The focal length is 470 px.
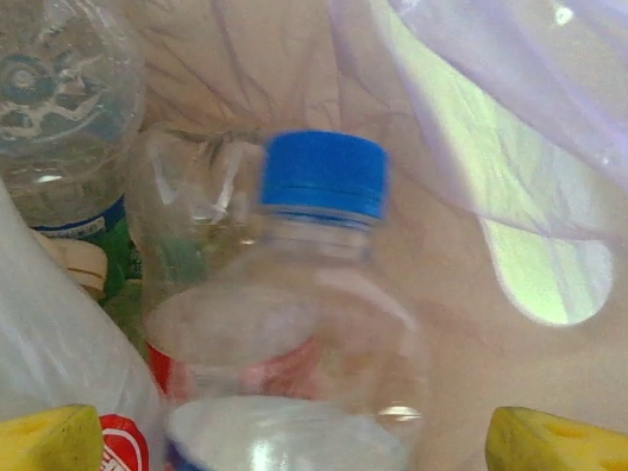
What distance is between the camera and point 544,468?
74 mm

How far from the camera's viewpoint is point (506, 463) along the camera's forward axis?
0.087m

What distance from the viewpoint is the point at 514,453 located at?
0.275 feet

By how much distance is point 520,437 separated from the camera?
8.2cm

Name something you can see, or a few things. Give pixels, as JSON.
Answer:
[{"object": "blue cap", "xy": [325, 175]}, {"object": "translucent bag", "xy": [468, 148]}]

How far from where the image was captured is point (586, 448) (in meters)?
0.072

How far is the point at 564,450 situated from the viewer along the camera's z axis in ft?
0.236
